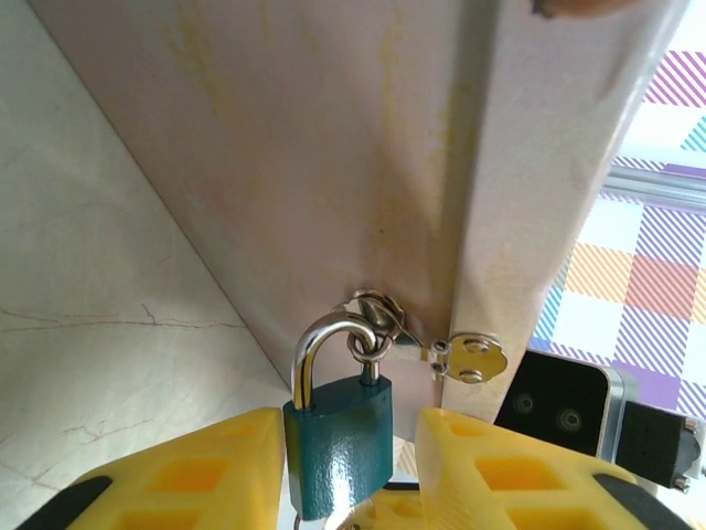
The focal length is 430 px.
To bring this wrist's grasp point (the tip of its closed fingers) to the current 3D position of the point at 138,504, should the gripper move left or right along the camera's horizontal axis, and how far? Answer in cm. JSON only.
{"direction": "left", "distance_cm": 2.8}

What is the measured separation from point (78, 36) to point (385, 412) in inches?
3.54

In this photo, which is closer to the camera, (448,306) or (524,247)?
(524,247)

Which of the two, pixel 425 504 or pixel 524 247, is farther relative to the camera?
pixel 425 504

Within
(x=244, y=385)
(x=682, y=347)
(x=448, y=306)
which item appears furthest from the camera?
(x=682, y=347)

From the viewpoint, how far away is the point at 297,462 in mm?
86

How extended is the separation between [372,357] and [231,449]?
35 millimetres

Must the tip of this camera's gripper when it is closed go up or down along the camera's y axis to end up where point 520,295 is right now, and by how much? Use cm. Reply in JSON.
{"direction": "up", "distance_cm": 3.1}

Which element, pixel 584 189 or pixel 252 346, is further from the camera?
pixel 252 346

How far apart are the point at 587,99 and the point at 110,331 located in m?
0.10

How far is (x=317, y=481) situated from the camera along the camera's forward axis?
0.286ft

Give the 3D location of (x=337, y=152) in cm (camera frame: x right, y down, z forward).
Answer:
(-0.1, -1.7, 6.5)

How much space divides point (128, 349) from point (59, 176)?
4.5 centimetres

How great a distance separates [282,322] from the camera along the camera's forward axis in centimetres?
13.2

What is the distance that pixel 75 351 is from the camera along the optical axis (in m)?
0.09

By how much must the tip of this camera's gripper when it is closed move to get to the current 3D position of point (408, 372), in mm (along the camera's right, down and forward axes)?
(16, -7, 23)

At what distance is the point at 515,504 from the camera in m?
0.06

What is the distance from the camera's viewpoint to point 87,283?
89 mm

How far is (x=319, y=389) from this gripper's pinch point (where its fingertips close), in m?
0.01

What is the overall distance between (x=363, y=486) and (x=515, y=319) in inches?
1.94

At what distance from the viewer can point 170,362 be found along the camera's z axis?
4.68 inches

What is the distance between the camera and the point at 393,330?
9.3 centimetres

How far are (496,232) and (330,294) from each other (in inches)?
1.96

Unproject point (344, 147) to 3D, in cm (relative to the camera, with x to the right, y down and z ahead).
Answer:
(0.0, -1.8, 6.4)

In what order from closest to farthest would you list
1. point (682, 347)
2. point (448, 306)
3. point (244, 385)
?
point (448, 306) → point (244, 385) → point (682, 347)

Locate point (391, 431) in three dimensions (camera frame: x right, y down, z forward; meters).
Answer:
(0.010, 0.038, 0.099)

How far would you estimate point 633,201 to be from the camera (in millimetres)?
720
